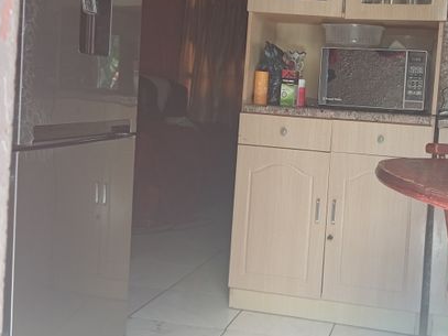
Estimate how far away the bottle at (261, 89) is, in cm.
280.6
